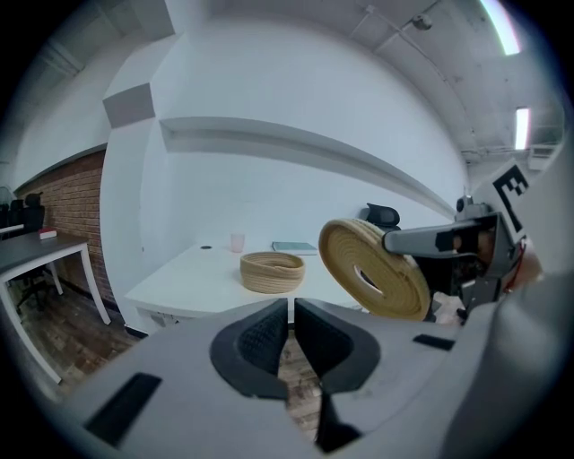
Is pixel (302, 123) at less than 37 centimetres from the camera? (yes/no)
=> No
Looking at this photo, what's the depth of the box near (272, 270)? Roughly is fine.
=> About 36 centimetres
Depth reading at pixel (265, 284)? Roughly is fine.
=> About 37 centimetres
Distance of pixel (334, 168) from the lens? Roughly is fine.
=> About 91 centimetres
